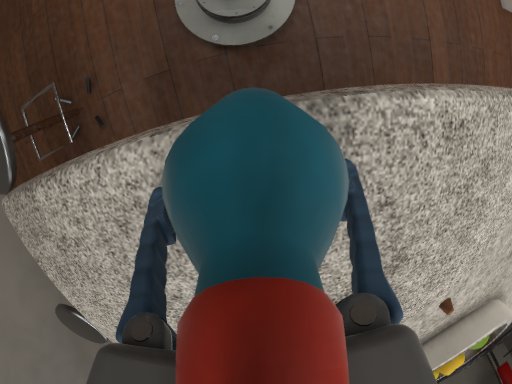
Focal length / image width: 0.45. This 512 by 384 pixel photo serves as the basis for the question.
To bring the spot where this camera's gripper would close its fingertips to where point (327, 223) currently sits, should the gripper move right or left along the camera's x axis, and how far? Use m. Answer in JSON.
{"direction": "right", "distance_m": 0.022}

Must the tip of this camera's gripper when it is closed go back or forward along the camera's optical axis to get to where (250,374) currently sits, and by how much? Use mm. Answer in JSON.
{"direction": "back", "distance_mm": 155}

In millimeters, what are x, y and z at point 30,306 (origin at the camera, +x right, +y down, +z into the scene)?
(-2084, 1058, 1231)

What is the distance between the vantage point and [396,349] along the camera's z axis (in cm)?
4.0

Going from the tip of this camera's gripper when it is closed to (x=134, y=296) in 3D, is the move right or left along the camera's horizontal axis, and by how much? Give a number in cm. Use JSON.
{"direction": "left", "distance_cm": 5.0}

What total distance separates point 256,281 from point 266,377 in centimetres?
1.5

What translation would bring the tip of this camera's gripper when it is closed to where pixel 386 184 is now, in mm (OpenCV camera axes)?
(120, -5, 9)

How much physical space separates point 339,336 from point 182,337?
2.4 cm

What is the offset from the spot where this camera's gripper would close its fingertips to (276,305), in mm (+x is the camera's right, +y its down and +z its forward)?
(6, 17, -147)

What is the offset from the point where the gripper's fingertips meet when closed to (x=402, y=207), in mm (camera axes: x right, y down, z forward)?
(147, 17, 21)

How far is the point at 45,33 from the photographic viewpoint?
0.735m

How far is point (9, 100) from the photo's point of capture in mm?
881

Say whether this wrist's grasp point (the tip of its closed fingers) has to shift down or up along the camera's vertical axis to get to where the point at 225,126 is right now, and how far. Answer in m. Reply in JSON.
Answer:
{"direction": "up", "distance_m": 0.017}

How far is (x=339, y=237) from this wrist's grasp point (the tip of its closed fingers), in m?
0.101

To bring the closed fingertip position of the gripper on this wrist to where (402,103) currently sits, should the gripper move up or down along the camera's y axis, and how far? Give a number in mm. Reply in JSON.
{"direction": "up", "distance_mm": 69}

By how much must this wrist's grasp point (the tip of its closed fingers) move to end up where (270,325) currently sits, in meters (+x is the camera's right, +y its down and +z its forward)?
(0.005, 0.019, -0.150)

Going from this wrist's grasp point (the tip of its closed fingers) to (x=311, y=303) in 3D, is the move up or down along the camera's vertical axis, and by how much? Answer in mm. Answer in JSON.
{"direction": "down", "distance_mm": 18}

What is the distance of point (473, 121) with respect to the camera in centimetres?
15.3

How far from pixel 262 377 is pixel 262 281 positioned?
0.015 metres

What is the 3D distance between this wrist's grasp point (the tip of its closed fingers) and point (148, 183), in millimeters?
87
